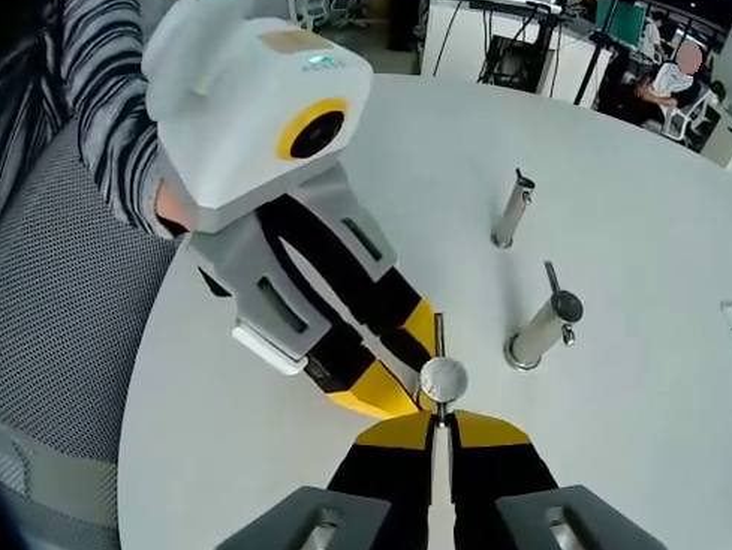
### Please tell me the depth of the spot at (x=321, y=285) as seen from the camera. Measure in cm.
22.4 cm

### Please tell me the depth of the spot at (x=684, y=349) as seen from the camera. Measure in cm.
16.4 cm

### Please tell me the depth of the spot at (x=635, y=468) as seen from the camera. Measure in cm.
12.3 cm

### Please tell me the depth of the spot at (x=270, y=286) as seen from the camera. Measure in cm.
12.1 cm

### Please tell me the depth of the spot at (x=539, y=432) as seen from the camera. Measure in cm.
15.4 cm

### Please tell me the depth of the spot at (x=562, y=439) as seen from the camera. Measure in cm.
14.8 cm

